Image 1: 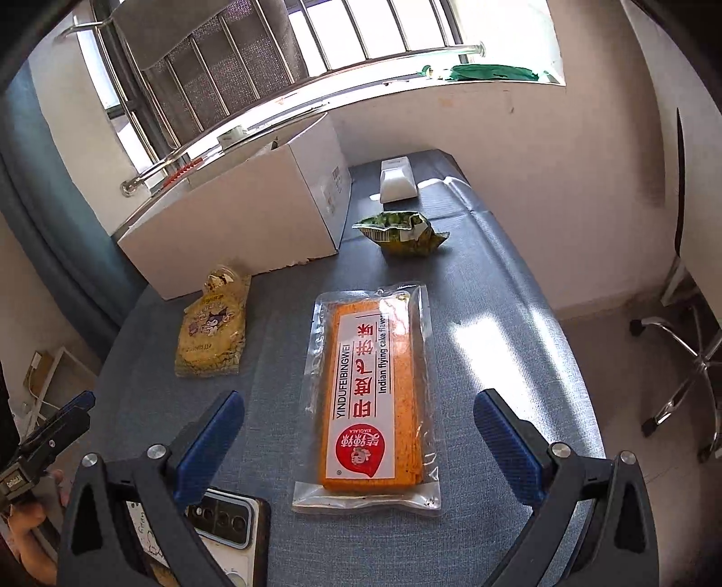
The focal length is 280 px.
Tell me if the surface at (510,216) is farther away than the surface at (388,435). yes
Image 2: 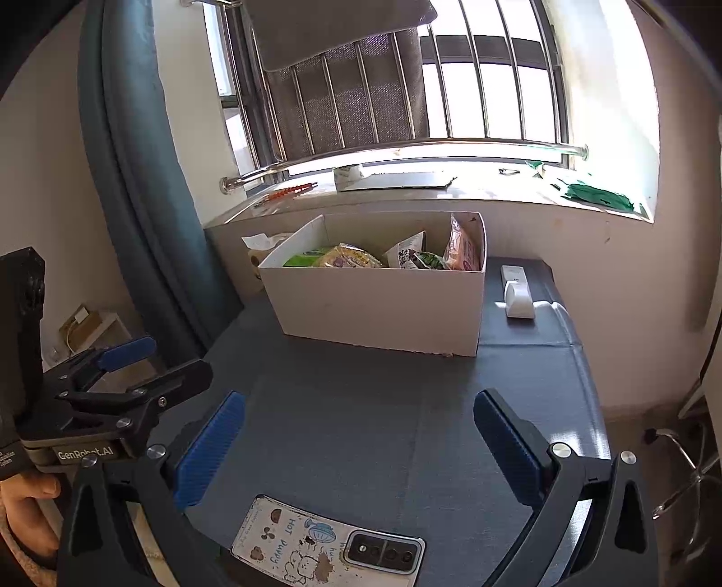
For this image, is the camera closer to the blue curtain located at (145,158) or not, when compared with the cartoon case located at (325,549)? no
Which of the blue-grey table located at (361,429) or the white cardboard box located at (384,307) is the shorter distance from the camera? the blue-grey table
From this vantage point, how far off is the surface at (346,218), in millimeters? 485 millimetres
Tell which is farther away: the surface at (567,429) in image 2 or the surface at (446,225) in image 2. the surface at (446,225) in image 2
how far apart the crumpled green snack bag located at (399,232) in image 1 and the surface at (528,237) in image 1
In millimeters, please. 504 millimetres
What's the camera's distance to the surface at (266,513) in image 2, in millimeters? 199 millimetres
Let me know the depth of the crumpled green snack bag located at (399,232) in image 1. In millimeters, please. 214 millimetres
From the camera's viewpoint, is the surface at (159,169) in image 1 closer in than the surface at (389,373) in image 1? no
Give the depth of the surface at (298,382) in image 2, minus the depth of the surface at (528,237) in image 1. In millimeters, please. -200 millimetres
